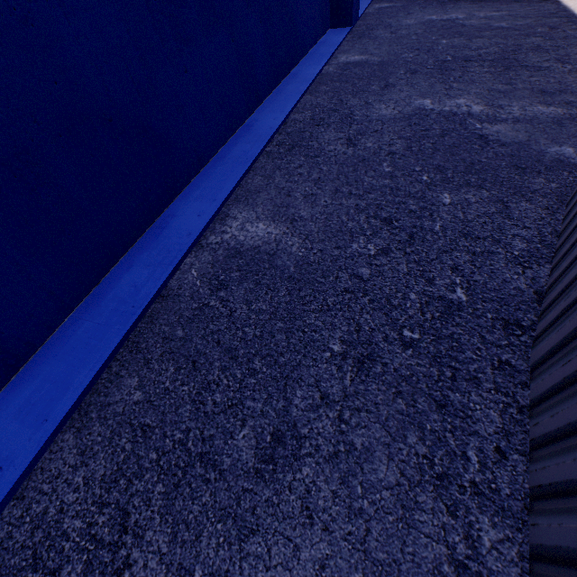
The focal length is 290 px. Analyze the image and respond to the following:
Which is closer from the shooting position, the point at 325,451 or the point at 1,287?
the point at 325,451

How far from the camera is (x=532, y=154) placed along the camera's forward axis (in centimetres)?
257

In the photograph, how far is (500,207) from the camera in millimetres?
2186

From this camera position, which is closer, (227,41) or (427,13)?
(227,41)

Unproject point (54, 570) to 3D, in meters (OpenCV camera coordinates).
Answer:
(-0.95, 1.14, 1.17)

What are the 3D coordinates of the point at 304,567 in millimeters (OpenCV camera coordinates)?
(59, 1047, 1083)

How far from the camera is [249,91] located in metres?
3.73

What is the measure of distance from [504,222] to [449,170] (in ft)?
2.50

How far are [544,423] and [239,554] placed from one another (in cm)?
133

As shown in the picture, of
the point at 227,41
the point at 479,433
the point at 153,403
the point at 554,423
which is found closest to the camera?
the point at 554,423

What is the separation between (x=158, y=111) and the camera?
2.41 metres

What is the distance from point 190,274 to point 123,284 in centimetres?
48

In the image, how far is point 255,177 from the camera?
9.64ft

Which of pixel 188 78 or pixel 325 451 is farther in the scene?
pixel 188 78

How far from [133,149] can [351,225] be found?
180 cm

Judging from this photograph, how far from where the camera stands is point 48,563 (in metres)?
1.19

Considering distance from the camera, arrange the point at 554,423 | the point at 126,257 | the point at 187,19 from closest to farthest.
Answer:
the point at 554,423, the point at 126,257, the point at 187,19

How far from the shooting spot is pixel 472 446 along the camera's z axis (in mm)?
1255

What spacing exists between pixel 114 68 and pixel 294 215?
5.29 ft

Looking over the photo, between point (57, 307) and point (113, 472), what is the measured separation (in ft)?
3.75

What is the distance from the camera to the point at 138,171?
7.62 feet

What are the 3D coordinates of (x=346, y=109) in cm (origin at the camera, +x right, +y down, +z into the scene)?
(75, -231, 372)

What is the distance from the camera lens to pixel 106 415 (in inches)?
61.2
